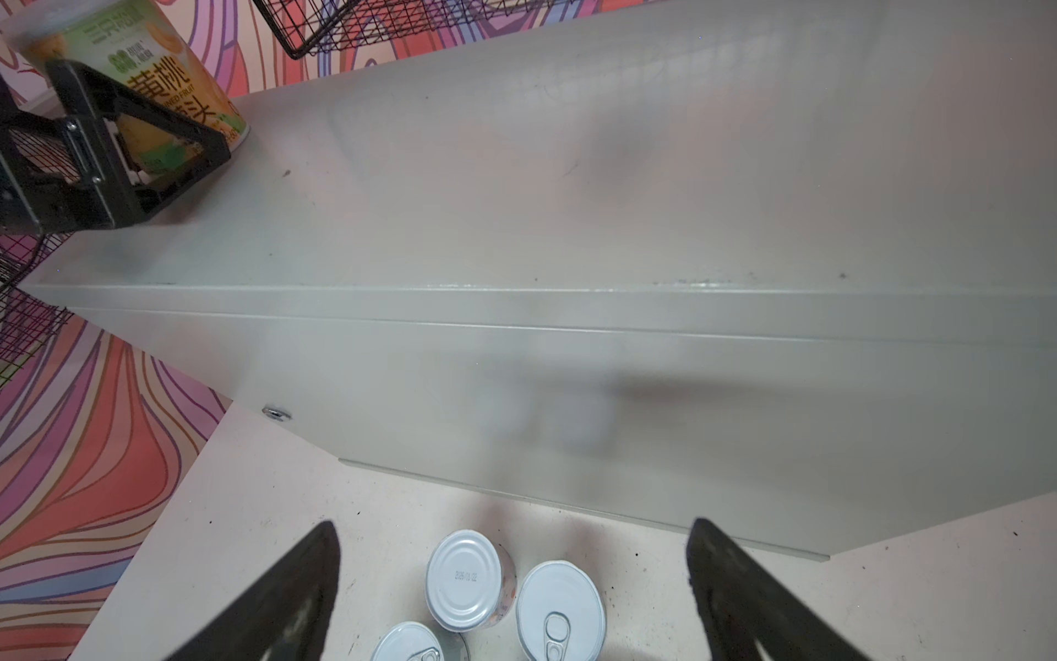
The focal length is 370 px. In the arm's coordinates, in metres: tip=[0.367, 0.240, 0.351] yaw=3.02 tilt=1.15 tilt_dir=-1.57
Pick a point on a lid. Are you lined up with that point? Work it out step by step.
Lid: pixel (559, 602)
Where the gripper would land if lowered vertically: (589, 608)
Error right in the picture: about -0.026 m
Error up in the picture: about 0.005 m
Picture right, in the arm's axes = (cos(yaw), sin(yaw)) = (cos(3.02), sin(3.02)) = (-0.993, 0.121)
Picture up, in the arm's axes = (-sin(yaw), cos(yaw)) = (-0.121, -0.993)
Move = error right * picture right + error up * picture up = -0.026 * (-0.993, 0.121) + 0.005 * (-0.121, -0.993) = (0.025, -0.008) m
Goal = tip + move = (0.367, 0.240) + (0.025, -0.008) = (0.392, 0.232) m
Distance to move = sqrt(0.025^2 + (-0.008)^2) = 0.026 m
Lined up (within 0.02 m)? 0.026 >= 0.02, so no
